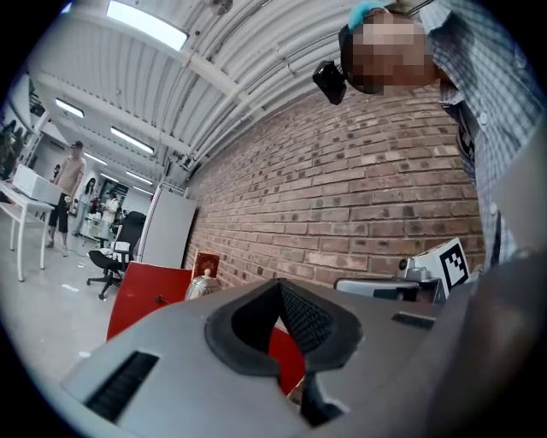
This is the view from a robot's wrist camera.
Operator: What's the spatial distance between point x=369, y=196 and point x=382, y=128?
A: 9.9 inches
B: 14.6 inches
Robot: B
Operator: Give me the depth of point x=374, y=169.
A: 30.1 inches
B: 16.7 inches
Robot: B
Operator: I'd like to know which is nearer the camera: the kettle at x=202, y=285 or point x=177, y=148.
A: point x=177, y=148
B: the kettle at x=202, y=285
Robot: B
Operator: What distance is there between point x=177, y=148 and the kettle at x=202, y=285?
A: 60.6 inches
B: 128.4 inches
Robot: B
Operator: Is point x=382, y=128 in front of point x=171, y=176, as seen from the camera?
A: No
B: Yes
Robot: B
Operator: Does point x=369, y=196 lie beyond 40 inches of the camera?
A: Yes
B: No
Robot: B
